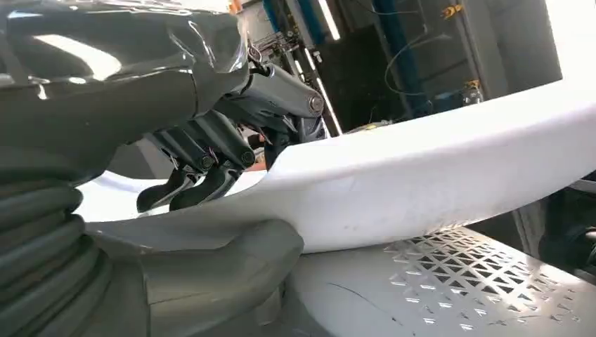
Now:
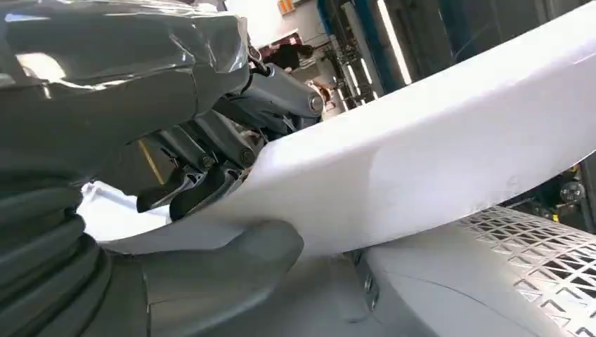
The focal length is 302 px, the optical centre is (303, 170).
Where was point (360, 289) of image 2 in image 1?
[277, 296]
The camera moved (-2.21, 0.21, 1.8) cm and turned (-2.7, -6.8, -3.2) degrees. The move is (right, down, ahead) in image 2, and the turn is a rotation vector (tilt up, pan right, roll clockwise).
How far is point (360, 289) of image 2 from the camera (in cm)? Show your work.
Match in image 1: (277, 296)
Lens distortion: small
With the camera's turn undone = (277, 296) rotated by (2.7, 6.8, 3.2) degrees = (307, 278)
Parallax in x = 307 - 360 = -53 px
Pixels from centre = 307 - 303 = 4 px
Depth = (focal length * move right - pixels from centre * move ahead) / parallax = (302 * (-2.21) - 4 * 1.8) / (-53) = (-667.42 - 7.2) / (-53) = -674.62 / (-53) = 12.7 cm
